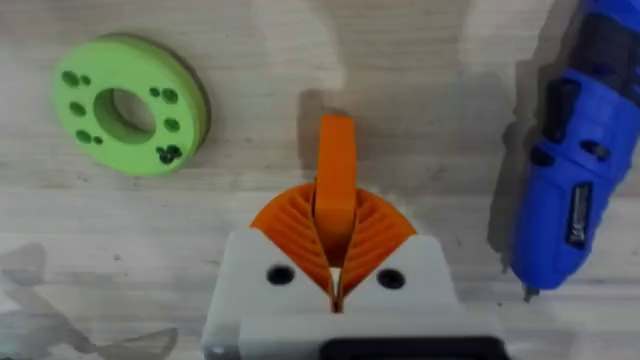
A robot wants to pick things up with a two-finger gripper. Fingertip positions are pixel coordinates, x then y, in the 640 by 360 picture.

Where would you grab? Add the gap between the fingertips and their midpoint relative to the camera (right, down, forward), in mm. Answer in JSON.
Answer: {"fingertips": [[68, 30], [136, 102]], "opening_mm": 52, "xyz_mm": [-134, -65, 222]}

